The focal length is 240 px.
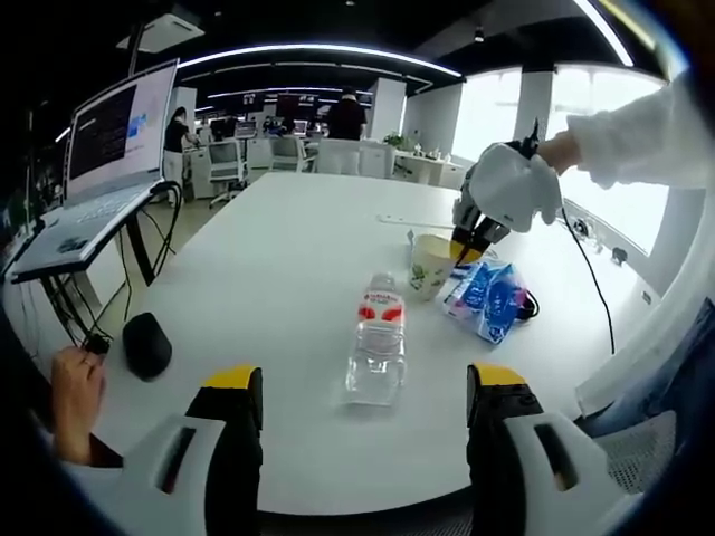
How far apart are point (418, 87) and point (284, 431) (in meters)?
6.673

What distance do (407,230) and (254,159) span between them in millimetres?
3253

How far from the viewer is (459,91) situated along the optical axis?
3526 millimetres

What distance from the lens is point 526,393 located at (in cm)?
6.9

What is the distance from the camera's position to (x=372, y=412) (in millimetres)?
190

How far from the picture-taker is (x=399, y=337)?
21.5 centimetres

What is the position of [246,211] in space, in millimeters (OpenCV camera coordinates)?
(-321, -147, 570)

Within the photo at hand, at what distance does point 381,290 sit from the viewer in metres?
0.266

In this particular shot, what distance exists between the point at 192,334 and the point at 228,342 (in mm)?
54

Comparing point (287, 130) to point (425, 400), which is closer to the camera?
point (425, 400)

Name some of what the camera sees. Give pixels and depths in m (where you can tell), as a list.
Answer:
- laptop [106, 162]
- black mouse [145, 344]
- cream paper cup [428, 268]: 0.312 m
- white table [279, 246]: 0.433 m
- blue tissue pack [487, 297]: 0.302 m
- clear water bottle [377, 335]

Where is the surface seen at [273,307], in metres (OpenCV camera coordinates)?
(-0.122, 0.055, 0.293)

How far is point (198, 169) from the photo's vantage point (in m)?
2.475

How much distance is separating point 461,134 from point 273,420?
189.57 inches

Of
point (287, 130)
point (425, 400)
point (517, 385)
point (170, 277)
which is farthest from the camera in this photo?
point (287, 130)

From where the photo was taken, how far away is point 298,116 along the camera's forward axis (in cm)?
285.8

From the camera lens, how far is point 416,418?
188mm

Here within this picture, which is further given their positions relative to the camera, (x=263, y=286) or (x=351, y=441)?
(x=263, y=286)
